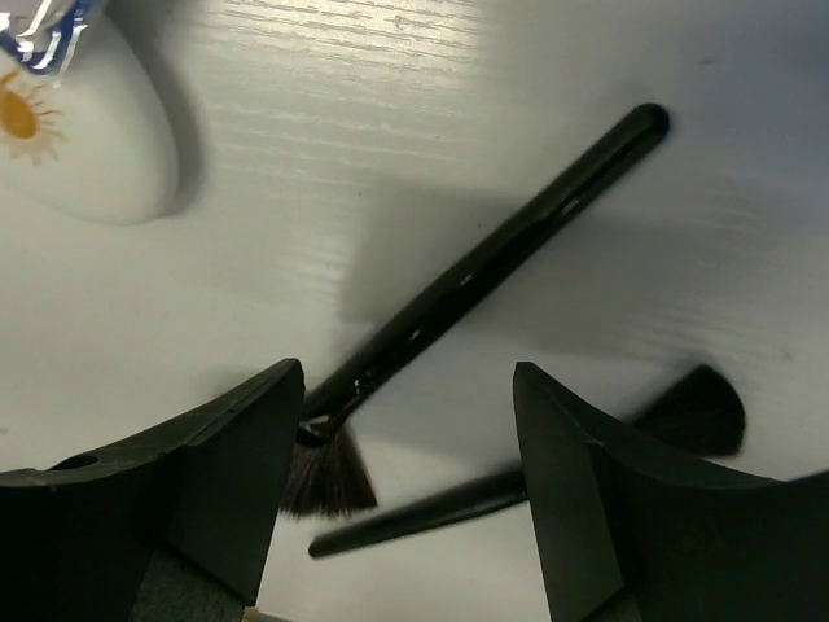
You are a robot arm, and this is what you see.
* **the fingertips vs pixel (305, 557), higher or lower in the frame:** higher
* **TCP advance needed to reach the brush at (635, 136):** 3 centimetres
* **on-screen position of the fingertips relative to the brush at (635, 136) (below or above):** below
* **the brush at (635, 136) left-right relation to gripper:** right
